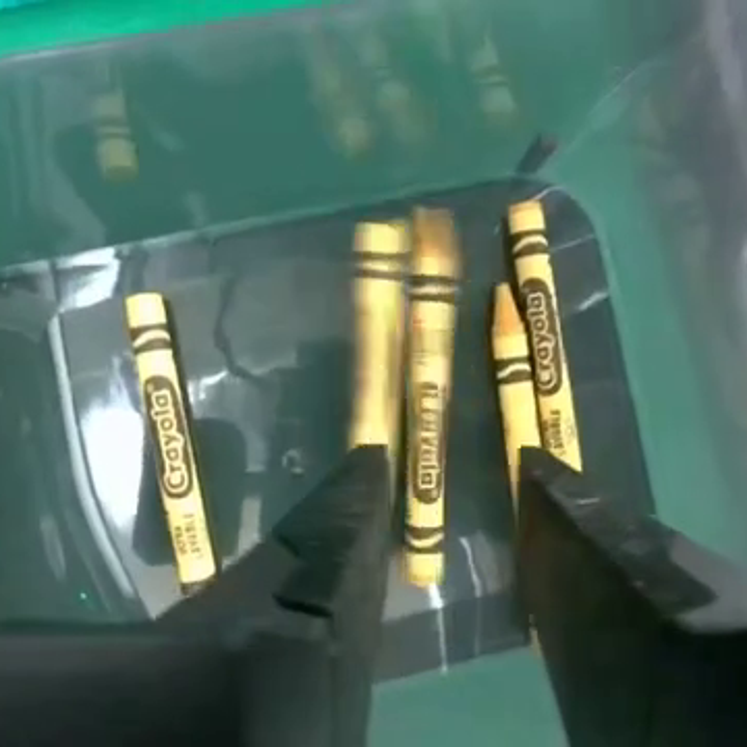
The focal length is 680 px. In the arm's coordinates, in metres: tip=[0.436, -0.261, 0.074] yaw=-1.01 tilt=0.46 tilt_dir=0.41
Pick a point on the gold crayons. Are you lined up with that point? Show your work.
Gold crayons: at (416, 395)
Spot straight below the gripper: (431, 468)
Error right in the picture ≈ -0.004 m
Error up in the picture ≈ 0.017 m
Picture right, in the arm's axes = (cos(yaw), sin(yaw)) = (cos(-1.01), sin(-1.01)) = (0.532, -0.847)
Picture up, in the arm's axes = (-sin(yaw), cos(yaw)) = (0.847, 0.532)
Move = error right × picture right + error up × picture up = -0.004 × (0.532, -0.847) + 0.017 × (0.847, 0.532) = (0.012, 0.012) m
Target = tip + move = (0.436, -0.261) + (0.012, 0.012) = (0.448, -0.249) m
Length of the move = √(0.012² + 0.012²) = 0.017 m
Lined up (within 0.02 m)? 0.017 < 0.02, so yes
